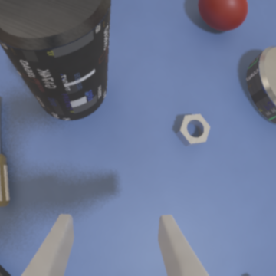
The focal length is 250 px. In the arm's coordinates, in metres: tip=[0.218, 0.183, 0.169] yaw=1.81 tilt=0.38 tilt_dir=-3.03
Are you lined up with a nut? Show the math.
Nut: pixel (199, 125)
Where the gripper would land: (111, 214)
Offset right in the image ~ 0.080 m
Offset up in the image ~ 0.077 m
Image right, in the arm's axes = (cos(yaw), sin(yaw)) = (cos(1.81), sin(1.81)) = (-0.237, 0.972)
Image up, in the arm's axes = (-sin(yaw), cos(yaw)) = (-0.972, -0.237)
Move = offset right * image right + offset up * image up = 0.080 * (-0.237, 0.972) + 0.077 * (-0.972, -0.237) = (-0.094, 0.060) m
Target = tip + move = (0.218, 0.183) + (-0.094, 0.060) = (0.124, 0.243) m
Length of the move = sqrt((-0.094)**2 + 0.060**2) = 0.112 m
Lined up (within 0.02 m)? 0.112 >= 0.02, so no
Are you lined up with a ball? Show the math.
Ball: pixel (223, 13)
Where the gripper would land: (111, 214)
Offset right in the image ~ 0.107 m
Offset up in the image ~ 0.187 m
Image right, in the arm's axes = (cos(yaw), sin(yaw)) = (cos(1.81), sin(1.81)) = (-0.237, 0.972)
Image up, in the arm's axes = (-sin(yaw), cos(yaw)) = (-0.972, -0.237)
Move = offset right * image right + offset up * image up = 0.107 * (-0.237, 0.972) + 0.187 * (-0.972, -0.237) = (-0.207, 0.060) m
Target = tip + move = (0.218, 0.183) + (-0.207, 0.060) = (0.011, 0.243) m
Length of the move = sqrt((-0.207)**2 + 0.060**2) = 0.216 m
Lined up (within 0.02 m)? 0.216 >= 0.02, so no
